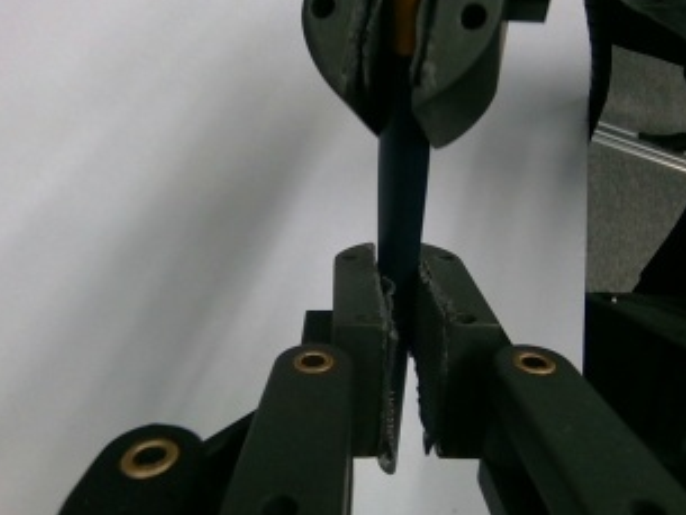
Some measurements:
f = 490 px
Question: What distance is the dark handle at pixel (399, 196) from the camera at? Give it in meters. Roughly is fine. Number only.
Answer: 0.10

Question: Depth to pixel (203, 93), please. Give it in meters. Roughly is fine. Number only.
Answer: 0.27

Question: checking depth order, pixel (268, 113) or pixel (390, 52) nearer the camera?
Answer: pixel (390, 52)

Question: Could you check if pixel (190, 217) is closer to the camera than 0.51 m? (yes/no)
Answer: Yes.

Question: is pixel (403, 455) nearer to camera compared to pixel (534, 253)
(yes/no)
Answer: Yes.

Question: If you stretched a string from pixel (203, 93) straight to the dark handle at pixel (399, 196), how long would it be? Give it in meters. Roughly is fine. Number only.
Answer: 0.21

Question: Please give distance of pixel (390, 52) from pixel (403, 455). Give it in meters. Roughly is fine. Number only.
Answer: 0.14

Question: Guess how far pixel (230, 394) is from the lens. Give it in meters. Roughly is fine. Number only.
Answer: 0.19

